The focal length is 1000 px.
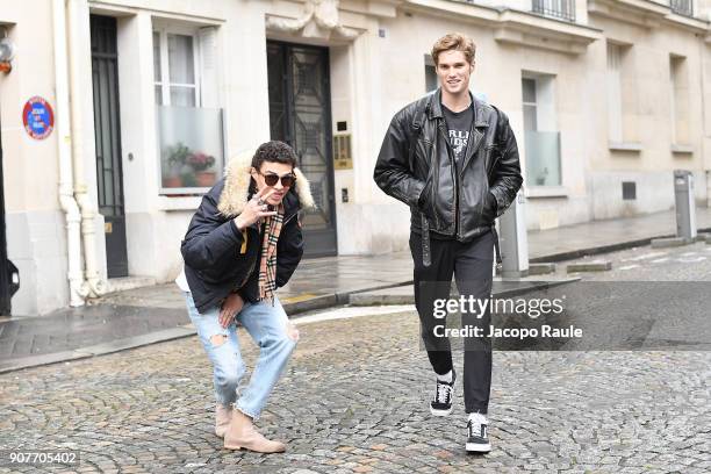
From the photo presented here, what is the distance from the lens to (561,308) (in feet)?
30.0

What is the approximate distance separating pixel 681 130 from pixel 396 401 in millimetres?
22338

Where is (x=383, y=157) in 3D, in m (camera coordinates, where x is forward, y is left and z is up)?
(4.96, -0.14, 0.40)

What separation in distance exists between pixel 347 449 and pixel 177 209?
28.9ft

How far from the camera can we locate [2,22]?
1101cm

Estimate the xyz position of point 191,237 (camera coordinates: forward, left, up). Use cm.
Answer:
(456, 75, 0)

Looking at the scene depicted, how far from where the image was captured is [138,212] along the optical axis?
42.7ft

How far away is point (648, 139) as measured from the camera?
2395 centimetres

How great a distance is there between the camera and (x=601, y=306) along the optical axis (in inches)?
363

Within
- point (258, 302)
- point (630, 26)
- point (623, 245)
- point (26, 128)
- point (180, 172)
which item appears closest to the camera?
point (258, 302)

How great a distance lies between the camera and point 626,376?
6.17m

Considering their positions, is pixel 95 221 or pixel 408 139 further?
pixel 95 221

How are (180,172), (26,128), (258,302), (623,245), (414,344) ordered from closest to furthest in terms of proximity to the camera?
(258,302), (414,344), (26,128), (180,172), (623,245)

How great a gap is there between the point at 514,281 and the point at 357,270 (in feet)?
9.56

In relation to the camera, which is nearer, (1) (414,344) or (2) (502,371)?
(2) (502,371)

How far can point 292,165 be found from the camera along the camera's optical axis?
14.8ft

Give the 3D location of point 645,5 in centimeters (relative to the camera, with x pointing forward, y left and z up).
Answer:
(2317, -675, 539)

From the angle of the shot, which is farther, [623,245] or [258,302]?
[623,245]

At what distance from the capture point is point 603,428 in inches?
196

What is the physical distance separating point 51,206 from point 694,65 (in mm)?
19887

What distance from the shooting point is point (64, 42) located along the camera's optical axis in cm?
1148

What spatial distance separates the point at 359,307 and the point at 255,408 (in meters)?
5.84

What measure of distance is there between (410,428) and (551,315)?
3.84 metres
